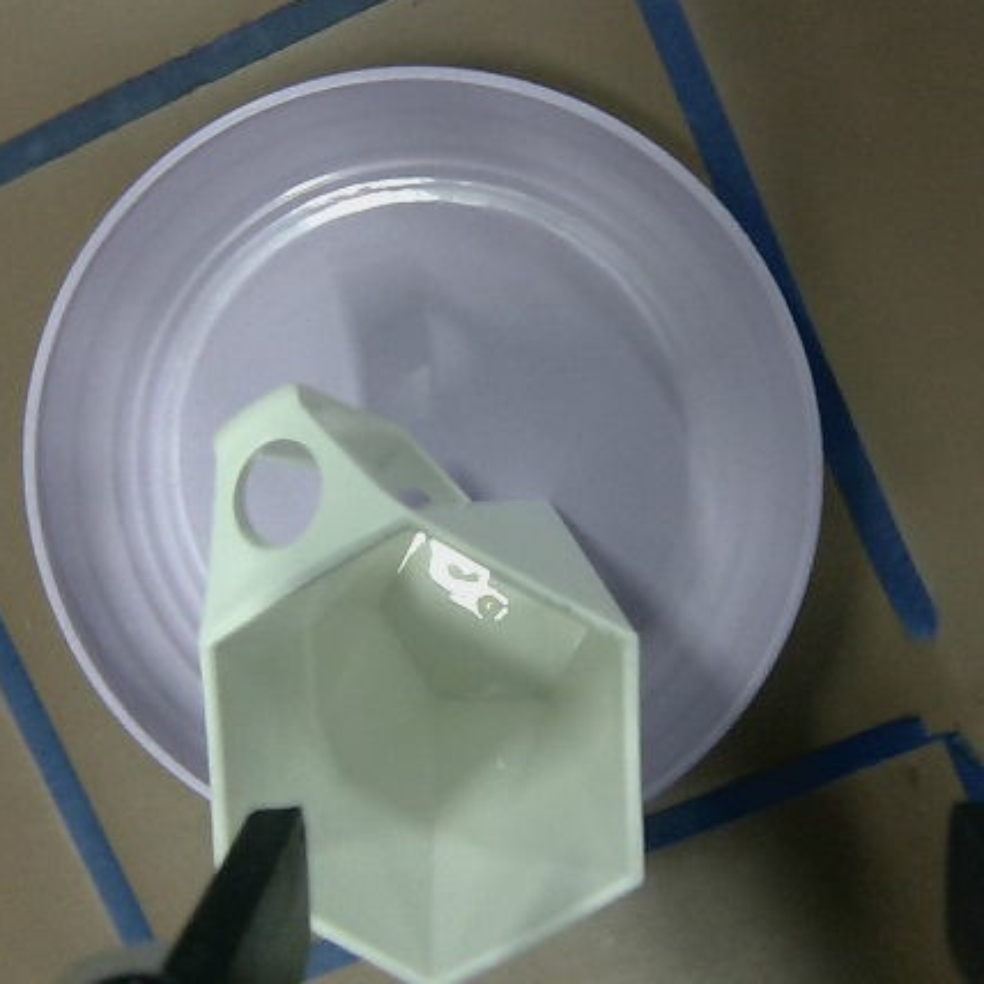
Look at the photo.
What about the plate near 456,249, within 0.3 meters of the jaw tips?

yes

